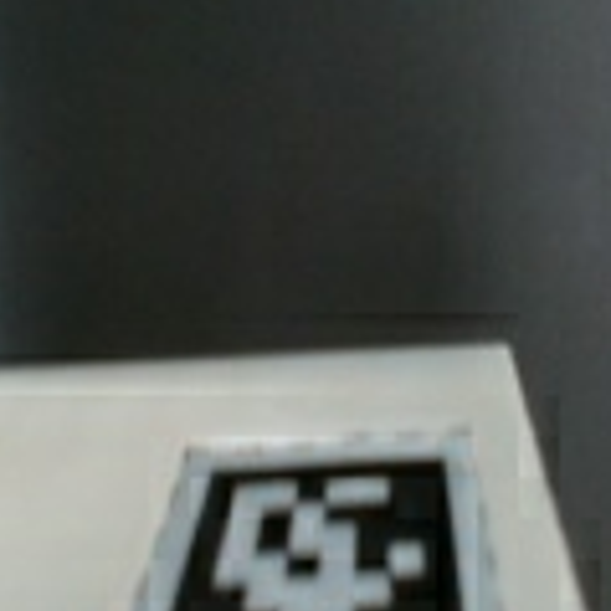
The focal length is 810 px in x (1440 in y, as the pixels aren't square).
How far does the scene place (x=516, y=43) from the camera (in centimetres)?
12.5

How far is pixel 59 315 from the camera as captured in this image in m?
0.13

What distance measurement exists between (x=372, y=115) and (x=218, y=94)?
0.02m

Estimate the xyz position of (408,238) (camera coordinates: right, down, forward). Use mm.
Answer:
(16, -6, 129)

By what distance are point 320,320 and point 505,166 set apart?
0.108 ft

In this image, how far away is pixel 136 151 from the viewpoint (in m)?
0.13

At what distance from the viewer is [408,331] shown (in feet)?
0.43

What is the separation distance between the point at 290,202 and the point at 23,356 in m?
0.04

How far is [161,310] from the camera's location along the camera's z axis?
0.13 m

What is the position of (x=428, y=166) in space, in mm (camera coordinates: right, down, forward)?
(19, -12, 127)

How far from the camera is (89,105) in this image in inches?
4.95

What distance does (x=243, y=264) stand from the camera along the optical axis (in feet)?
0.42

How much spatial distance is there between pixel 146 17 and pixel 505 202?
5.7 cm

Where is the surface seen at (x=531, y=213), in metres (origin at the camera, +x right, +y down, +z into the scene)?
(0.037, -0.009, 0.128)

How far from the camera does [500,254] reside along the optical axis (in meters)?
0.13

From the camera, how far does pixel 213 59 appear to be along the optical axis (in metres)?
0.12

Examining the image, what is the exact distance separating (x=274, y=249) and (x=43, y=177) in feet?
0.11

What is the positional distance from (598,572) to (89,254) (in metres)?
0.09
